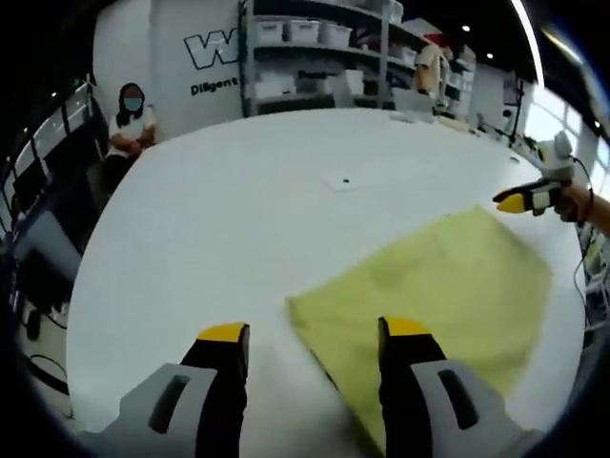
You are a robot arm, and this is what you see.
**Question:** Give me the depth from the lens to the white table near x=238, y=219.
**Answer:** Somewhere near 24.0 centimeters.

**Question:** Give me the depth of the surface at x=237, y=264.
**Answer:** Somewhere near 19.1 centimeters.

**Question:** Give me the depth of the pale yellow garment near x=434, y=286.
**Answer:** Somewhere near 16.5 centimeters.

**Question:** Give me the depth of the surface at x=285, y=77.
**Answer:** Somewhere near 165.4 centimeters.

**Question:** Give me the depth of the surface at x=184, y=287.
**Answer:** Somewhere near 16.7 centimeters.

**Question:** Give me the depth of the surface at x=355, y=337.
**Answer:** Somewhere near 13.7 centimeters.

